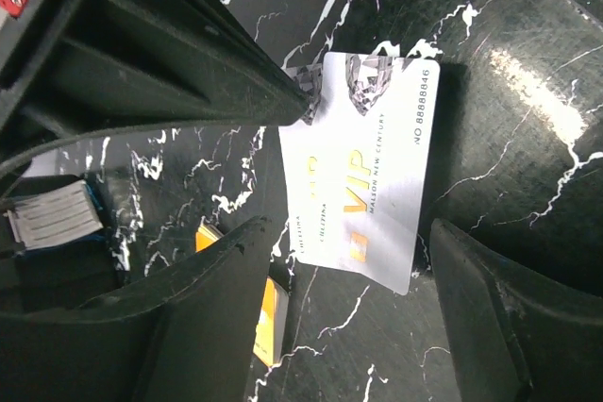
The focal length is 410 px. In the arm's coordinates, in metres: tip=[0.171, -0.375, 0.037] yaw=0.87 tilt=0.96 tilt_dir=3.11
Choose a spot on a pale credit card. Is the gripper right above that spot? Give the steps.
Pale credit card: at (356, 146)
Spot straight below the gripper: (372, 220)
Offset right in the picture ≈ -0.008 m
Offset up in the picture ≈ 0.028 m
Picture right, in the arm's axes = (cos(yaw), sin(yaw)) = (cos(0.87), sin(0.87)) = (0.645, 0.764)
Picture up, in the arm's axes = (-sin(yaw), cos(yaw)) = (-0.764, 0.645)
Move = offset right · picture right + offset up · picture up = -0.008 · (0.645, 0.764) + 0.028 · (-0.764, 0.645) = (-0.027, 0.012) m
Goal = tip + move = (0.171, -0.375) + (-0.027, 0.012) = (0.144, -0.363) m
Distance to move = √((-0.027)² + 0.012²) = 0.030 m
Lined up (within 0.02 m)? 0.030 ≥ 0.02, so no
